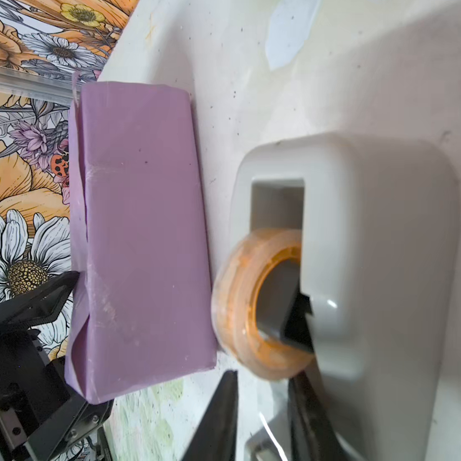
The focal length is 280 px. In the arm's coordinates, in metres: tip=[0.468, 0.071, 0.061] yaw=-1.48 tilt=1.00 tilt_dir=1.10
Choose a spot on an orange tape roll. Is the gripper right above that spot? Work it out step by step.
Orange tape roll: pixel (252, 303)
Going straight down, the gripper lands at: (342, 349)
Offset right in the picture ≈ 0.013 m (measured parallel to the ground, though from here the point appears left of the landing spot)
Offset up in the picture ≈ 0.030 m
Picture right, in the arm's axes = (cos(yaw), sin(yaw)) = (cos(-1.48), sin(-1.48)) = (0.091, -0.996)
Picture up, in the arm's axes = (-sin(yaw), cos(yaw)) = (0.996, 0.091)
Move = offset right · picture right + offset up · picture up = 0.013 · (0.091, -0.996) + 0.030 · (0.996, 0.091) = (0.031, -0.010) m
Goal = tip + move = (0.468, 0.071) + (0.031, -0.010) = (0.499, 0.061) m
Distance to move = √(0.031² + (-0.010)²) = 0.033 m
Lined up (within 0.02 m)? 0.033 ≥ 0.02, so no
